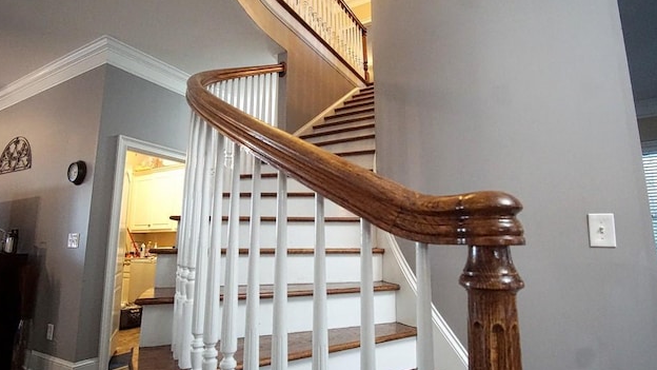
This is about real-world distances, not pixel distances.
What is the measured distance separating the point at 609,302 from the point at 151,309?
169cm

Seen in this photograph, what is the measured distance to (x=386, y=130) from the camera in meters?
2.03

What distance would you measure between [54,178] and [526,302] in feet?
12.6

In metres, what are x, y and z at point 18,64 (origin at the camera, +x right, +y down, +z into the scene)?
(-3.03, -1.17, 3.35)

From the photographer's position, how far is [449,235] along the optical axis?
0.51 meters

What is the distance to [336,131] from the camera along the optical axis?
329cm

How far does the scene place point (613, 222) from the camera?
1237mm

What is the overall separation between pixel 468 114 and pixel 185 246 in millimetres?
1340

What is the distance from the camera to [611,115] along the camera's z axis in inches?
50.7

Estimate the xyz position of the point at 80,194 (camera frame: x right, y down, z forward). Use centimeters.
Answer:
(-212, 8, 293)

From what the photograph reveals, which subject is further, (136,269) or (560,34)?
(136,269)

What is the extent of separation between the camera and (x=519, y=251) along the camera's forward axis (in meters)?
1.40

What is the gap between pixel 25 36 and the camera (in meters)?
2.90

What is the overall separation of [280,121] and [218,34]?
99cm

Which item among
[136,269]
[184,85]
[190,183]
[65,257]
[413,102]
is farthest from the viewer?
[136,269]

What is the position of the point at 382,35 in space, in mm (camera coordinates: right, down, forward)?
(344, -948, 2162)

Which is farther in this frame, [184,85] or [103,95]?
[184,85]

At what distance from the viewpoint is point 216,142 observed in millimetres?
1076

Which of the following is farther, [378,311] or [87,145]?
[87,145]

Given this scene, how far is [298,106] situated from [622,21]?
110 inches

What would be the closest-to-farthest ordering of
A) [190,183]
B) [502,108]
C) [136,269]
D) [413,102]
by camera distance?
[190,183]
[502,108]
[413,102]
[136,269]

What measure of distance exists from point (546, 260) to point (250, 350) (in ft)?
3.91

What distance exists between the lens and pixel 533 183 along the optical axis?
1.41 m
